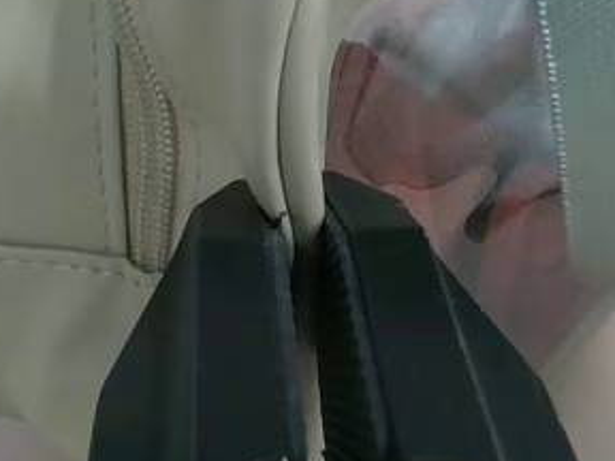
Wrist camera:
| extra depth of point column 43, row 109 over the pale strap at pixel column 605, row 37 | 3 centimetres |
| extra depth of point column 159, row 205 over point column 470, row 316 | 5 centimetres |
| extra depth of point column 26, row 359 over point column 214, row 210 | 7 centimetres |
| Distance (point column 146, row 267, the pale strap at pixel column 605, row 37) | 7 centimetres |
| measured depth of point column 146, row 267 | 13 centimetres |
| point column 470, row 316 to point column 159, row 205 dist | 6 centimetres |
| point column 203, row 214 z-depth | 8 centimetres |
